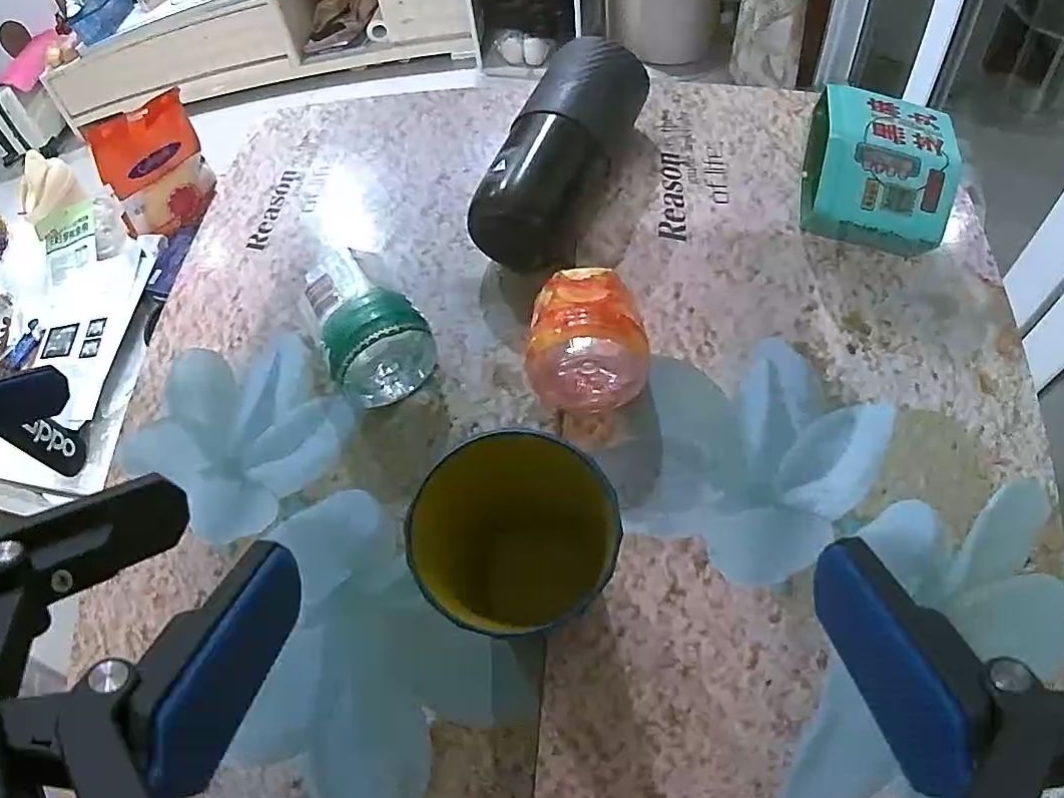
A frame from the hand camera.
Out of the cup and the black cylinder, closest to the camera is the cup.
From where the picture was taken, the teal box is about 0.32 meters away.
The black cylinder is roughly 0.07 meters across.
